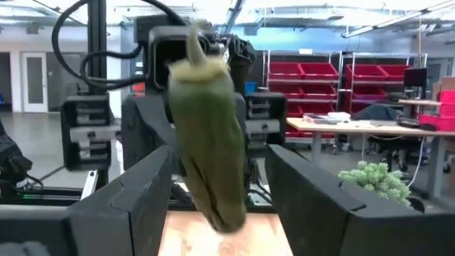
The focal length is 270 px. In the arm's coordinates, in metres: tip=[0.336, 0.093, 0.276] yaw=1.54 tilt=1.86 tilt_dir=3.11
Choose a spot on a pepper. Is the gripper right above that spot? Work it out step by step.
Pepper: at (208, 149)
Where the gripper would land: (218, 154)
Error right in the picture ≈ -0.003 m
Error up in the picture ≈ 0.005 m
Picture right, in the arm's axes = (cos(yaw), sin(yaw)) = (cos(1.54), sin(1.54)) = (0.031, 1.000)
Picture up, in the arm's axes = (-sin(yaw), cos(yaw)) = (-1.000, 0.031)
Move = error right · picture right + error up · picture up = -0.003 · (0.031, 1.000) + 0.005 · (-1.000, 0.031) = (-0.005, -0.003) m
New position = tip + move = (0.336, 0.093) + (-0.005, -0.003) = (0.331, 0.090) m
Length of the move = √((-0.005)² + (-0.003)²) = 0.006 m
Lined up (within 0.02 m)? 0.006 < 0.02, so yes
